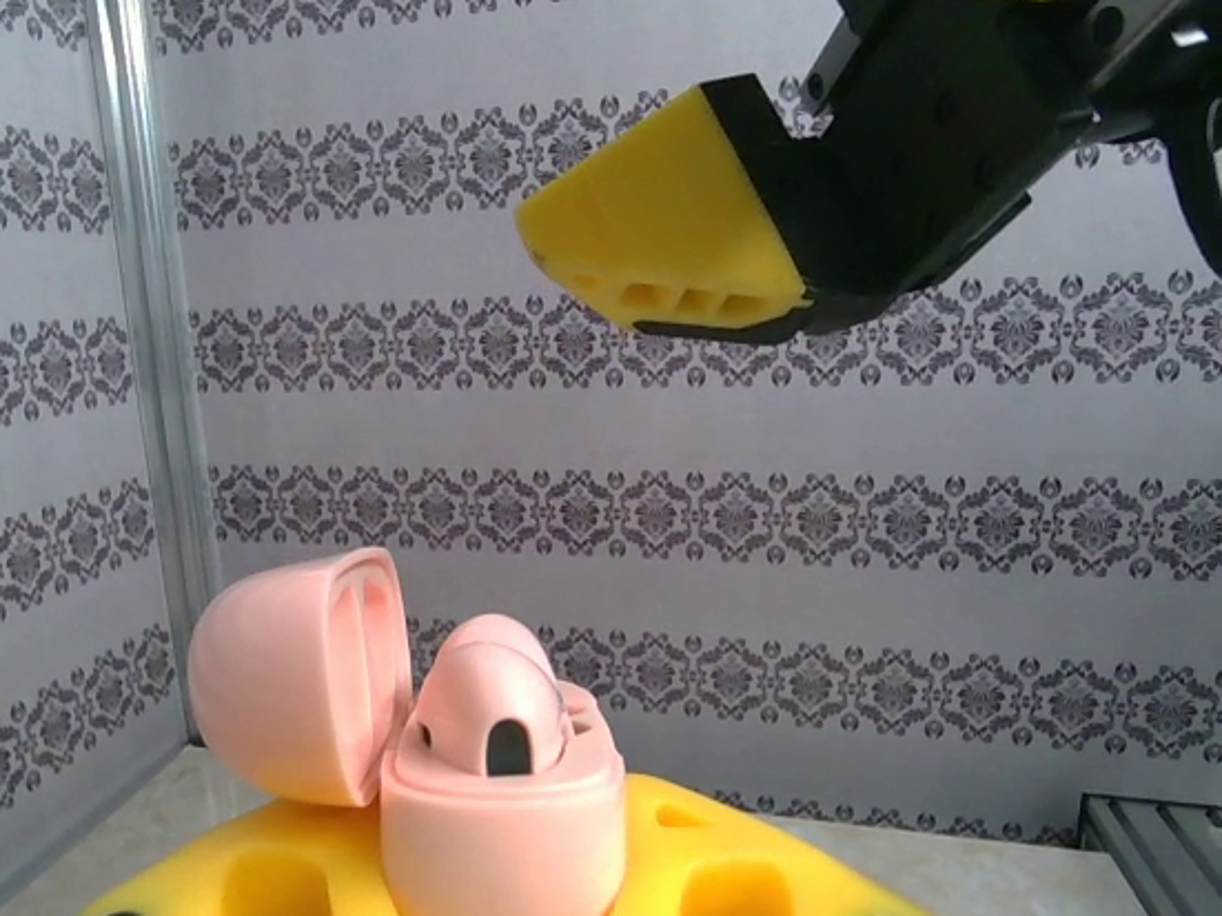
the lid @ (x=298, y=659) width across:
2.1 centimeters.
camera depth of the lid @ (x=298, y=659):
6.9 centimeters.
